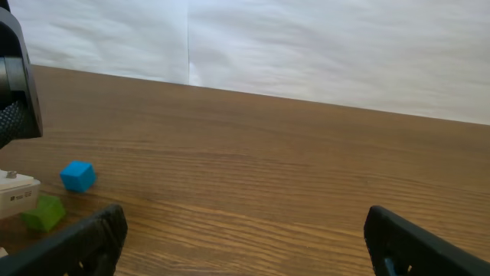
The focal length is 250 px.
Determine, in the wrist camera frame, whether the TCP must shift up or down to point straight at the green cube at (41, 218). down
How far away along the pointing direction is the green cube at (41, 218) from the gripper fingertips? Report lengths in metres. 0.111
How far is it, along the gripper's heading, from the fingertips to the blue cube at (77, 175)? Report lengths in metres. 0.178
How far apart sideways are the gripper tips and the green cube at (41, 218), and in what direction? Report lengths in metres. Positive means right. -0.212
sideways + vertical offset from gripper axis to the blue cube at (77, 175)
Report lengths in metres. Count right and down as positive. (-0.212, 0.112)
